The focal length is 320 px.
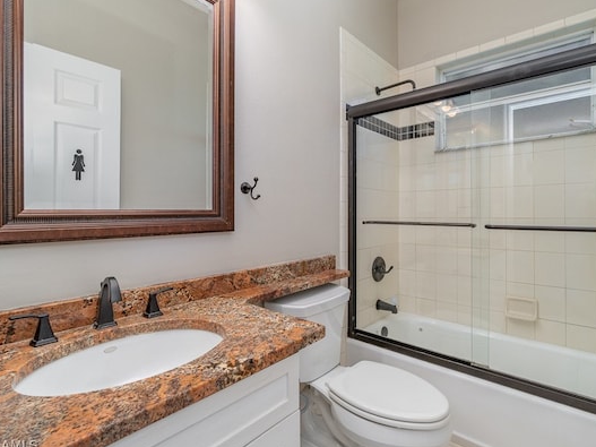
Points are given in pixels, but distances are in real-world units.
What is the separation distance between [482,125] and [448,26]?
83 cm

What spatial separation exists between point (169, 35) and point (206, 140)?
378 mm

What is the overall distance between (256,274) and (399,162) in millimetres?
1419

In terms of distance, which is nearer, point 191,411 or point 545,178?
point 191,411

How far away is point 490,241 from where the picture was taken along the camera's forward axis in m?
1.89

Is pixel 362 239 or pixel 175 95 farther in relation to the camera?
pixel 362 239

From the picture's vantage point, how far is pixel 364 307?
2018 millimetres

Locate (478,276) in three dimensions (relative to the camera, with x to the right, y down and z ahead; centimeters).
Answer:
(112, 33, 191)

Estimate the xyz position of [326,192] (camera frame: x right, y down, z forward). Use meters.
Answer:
(0.16, -0.17, 1.77)

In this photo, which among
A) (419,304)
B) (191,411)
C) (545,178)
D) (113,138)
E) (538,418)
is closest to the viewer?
(191,411)

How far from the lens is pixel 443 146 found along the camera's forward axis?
6.69 ft

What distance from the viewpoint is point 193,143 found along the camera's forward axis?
3.99ft

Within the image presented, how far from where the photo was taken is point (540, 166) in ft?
5.77

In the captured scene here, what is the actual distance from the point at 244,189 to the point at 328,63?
3.07ft

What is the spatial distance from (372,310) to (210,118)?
4.93ft

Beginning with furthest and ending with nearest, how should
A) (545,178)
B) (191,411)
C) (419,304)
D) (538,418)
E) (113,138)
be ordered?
(419,304) → (545,178) → (538,418) → (113,138) → (191,411)

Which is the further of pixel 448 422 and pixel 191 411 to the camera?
pixel 448 422

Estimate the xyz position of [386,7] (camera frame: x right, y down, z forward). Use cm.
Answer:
(64, -155, 224)

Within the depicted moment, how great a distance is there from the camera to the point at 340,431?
127 cm

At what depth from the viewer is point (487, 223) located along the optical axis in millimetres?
1873

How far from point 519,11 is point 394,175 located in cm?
123

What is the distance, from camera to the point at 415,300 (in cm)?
219

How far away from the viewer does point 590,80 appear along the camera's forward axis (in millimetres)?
1511
